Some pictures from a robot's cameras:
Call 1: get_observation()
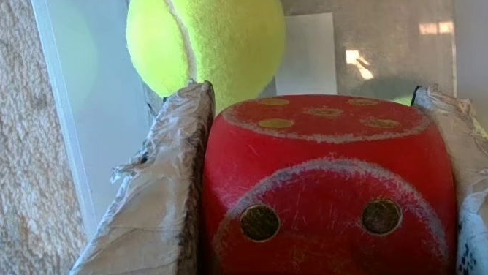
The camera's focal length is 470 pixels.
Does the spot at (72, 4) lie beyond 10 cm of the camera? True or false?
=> true
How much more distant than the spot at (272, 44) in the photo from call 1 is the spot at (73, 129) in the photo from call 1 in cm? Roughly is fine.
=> 6
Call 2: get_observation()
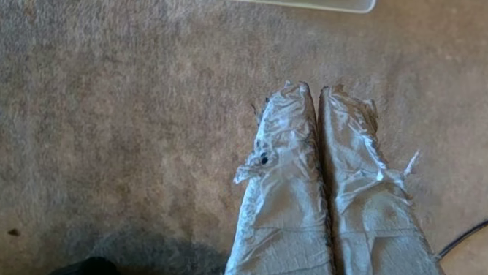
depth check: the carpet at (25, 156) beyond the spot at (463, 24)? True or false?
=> true
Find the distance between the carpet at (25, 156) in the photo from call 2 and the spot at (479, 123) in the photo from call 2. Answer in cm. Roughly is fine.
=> 58
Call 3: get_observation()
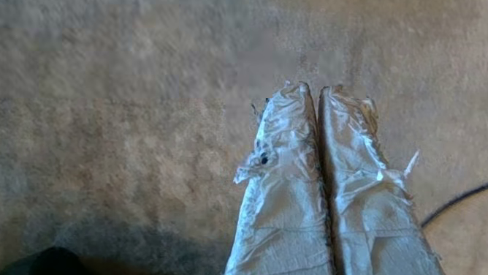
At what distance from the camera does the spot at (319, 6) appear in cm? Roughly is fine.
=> 55
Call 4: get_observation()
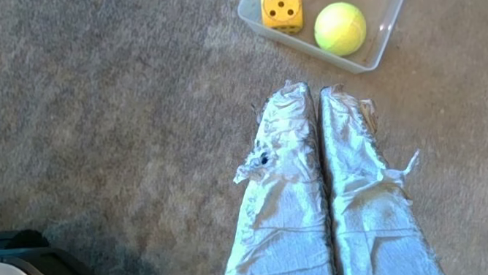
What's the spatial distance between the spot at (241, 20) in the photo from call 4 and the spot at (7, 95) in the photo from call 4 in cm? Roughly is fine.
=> 34
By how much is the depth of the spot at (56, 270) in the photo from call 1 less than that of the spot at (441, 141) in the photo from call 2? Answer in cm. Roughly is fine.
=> 29
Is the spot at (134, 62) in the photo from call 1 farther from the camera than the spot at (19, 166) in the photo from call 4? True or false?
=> false
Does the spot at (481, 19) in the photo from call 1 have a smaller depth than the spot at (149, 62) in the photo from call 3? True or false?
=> true
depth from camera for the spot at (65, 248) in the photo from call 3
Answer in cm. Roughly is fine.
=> 64
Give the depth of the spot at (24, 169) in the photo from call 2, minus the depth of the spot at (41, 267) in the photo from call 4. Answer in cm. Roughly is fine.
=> 24
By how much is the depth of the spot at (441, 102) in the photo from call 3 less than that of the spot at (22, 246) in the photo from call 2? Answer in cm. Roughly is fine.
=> 10
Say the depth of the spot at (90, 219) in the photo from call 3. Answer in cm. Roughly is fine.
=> 63
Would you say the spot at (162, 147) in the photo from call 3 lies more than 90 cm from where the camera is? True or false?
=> false
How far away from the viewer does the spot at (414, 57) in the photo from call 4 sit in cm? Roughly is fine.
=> 62
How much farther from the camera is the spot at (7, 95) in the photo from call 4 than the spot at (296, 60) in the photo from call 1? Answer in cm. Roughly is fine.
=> 43
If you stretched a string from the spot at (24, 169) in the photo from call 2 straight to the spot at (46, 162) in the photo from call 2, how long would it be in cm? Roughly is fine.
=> 3
